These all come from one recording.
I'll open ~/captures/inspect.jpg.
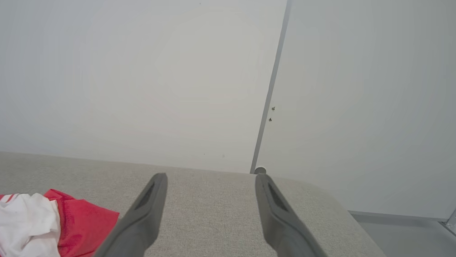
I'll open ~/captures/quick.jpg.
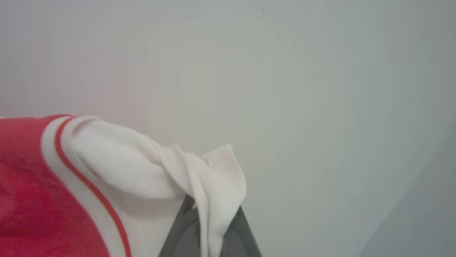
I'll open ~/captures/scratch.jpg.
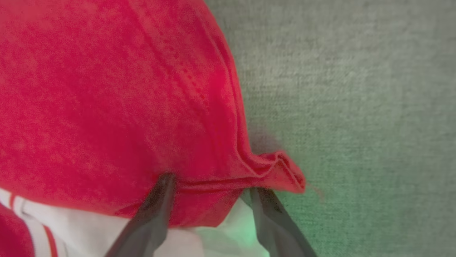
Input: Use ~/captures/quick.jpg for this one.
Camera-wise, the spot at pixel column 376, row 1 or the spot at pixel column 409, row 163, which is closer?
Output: spot at pixel column 376, row 1
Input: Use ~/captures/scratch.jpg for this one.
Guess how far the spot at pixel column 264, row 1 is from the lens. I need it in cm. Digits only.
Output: 9.4
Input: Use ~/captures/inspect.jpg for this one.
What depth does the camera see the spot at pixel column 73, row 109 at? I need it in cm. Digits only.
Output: 63.2
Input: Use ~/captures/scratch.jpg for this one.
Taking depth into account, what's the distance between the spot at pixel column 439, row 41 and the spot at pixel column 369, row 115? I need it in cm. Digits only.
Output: 3.7
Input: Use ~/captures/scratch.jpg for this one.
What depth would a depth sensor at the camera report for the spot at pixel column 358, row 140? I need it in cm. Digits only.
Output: 9.9
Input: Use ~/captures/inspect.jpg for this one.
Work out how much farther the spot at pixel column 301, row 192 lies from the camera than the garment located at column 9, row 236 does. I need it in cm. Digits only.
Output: 32.8
